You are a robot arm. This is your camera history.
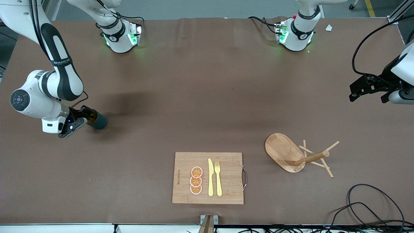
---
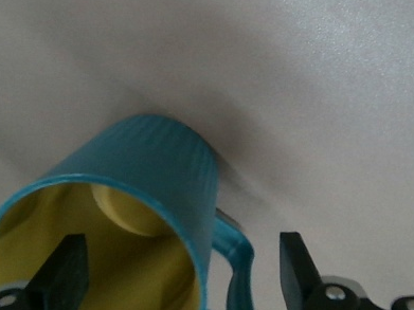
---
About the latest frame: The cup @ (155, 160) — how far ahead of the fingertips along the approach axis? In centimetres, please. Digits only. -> 1.1
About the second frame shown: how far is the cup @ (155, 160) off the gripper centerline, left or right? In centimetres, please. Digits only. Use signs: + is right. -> -1.2
